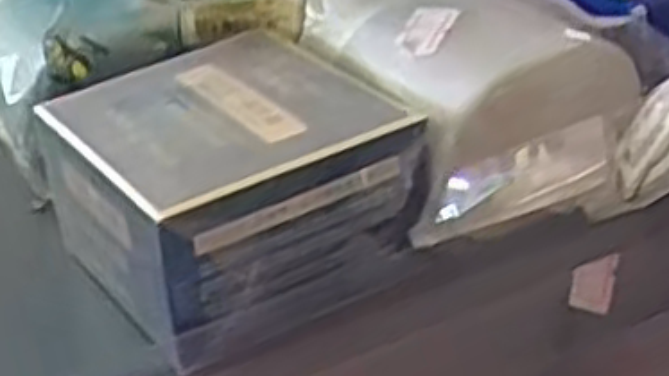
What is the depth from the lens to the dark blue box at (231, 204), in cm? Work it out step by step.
Opposite edges: (67, 251), (426, 123)
Physical span across the view ≈ 9.4 cm
Apparent span = √((426 - 67)² + (251 - 123)²) = 381 px
Focal length ≈ 1190 px
Depth = focal length × physical span / apparent span = 1190 × 9.4 / 381 = 29.4 cm
